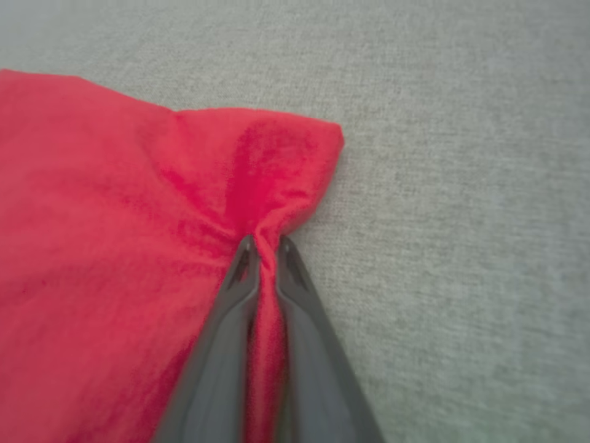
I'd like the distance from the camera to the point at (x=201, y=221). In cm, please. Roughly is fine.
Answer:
9 cm
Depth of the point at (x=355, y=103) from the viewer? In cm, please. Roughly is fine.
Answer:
12 cm
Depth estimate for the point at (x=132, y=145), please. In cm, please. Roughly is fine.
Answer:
10 cm
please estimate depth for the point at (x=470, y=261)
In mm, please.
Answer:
90 mm
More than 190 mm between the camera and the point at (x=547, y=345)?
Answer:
Nope
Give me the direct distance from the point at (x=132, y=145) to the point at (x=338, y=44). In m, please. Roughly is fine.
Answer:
0.11 m
